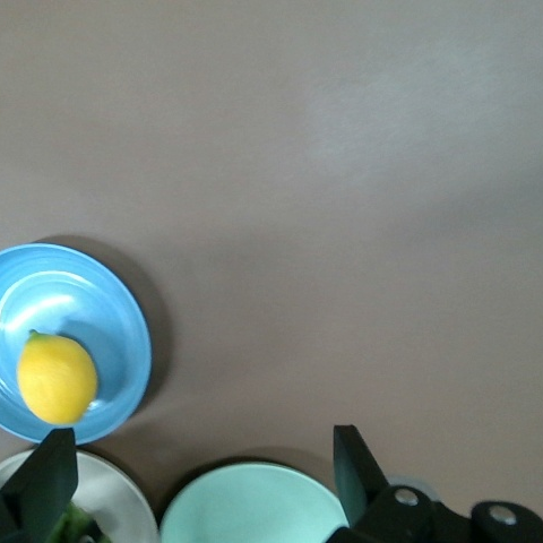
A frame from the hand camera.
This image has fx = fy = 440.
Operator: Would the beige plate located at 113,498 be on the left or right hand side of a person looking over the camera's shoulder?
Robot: Left.
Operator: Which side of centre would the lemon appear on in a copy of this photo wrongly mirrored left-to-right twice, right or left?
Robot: Left.
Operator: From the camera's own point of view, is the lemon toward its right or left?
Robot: Left.
